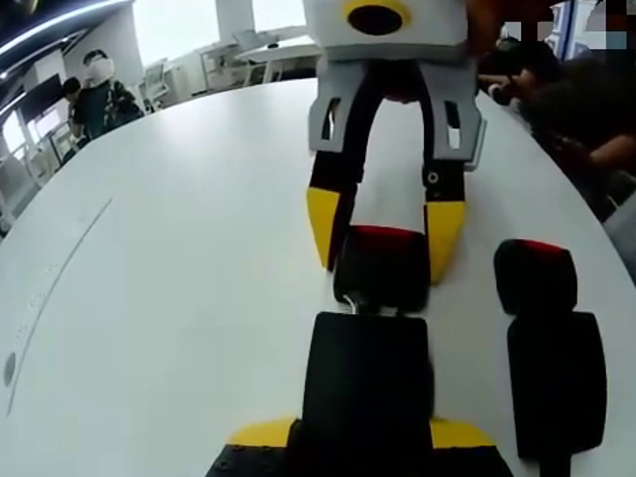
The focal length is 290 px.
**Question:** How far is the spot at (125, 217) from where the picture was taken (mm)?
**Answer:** about 274 mm

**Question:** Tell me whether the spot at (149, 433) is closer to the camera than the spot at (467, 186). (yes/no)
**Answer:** yes

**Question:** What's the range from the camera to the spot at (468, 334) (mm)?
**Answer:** about 138 mm

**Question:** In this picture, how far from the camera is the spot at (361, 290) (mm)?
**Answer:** about 147 mm

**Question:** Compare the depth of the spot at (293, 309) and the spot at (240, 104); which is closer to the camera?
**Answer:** the spot at (293, 309)

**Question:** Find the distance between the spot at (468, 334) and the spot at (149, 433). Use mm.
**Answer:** about 191 mm

